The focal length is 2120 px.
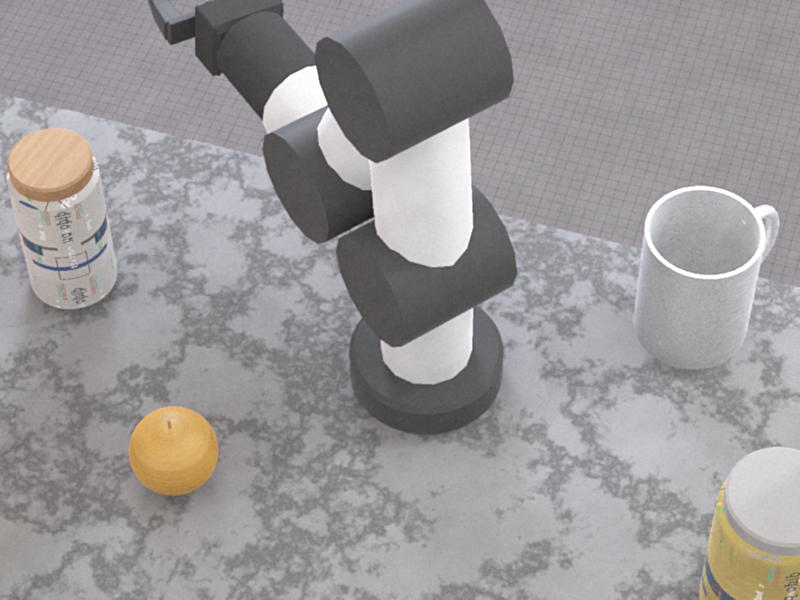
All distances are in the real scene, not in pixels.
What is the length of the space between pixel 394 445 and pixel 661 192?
1440 millimetres

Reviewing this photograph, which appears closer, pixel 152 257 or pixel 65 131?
pixel 65 131

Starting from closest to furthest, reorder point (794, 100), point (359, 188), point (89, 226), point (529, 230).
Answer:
1. point (359, 188)
2. point (89, 226)
3. point (529, 230)
4. point (794, 100)

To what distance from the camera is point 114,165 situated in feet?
5.852

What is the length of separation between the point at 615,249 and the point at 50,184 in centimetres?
46.2

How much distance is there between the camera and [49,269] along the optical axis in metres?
1.645

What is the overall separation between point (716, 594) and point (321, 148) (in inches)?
16.46

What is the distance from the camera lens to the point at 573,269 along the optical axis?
171.0 cm

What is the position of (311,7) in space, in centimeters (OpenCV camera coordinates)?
(-13.4, -44.3, 320.6)

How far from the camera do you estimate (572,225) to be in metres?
2.939

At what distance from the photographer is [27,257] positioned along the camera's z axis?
65.13 inches

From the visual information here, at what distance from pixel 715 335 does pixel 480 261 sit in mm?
220

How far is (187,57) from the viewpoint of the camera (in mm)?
3144

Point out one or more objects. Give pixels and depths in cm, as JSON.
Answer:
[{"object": "mug", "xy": [693, 303], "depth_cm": 158.3}]

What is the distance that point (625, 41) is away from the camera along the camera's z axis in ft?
10.352

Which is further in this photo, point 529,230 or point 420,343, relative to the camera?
point 529,230

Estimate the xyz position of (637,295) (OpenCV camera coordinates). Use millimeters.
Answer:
(185, -4, 1644)

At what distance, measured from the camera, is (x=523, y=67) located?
10.251 ft
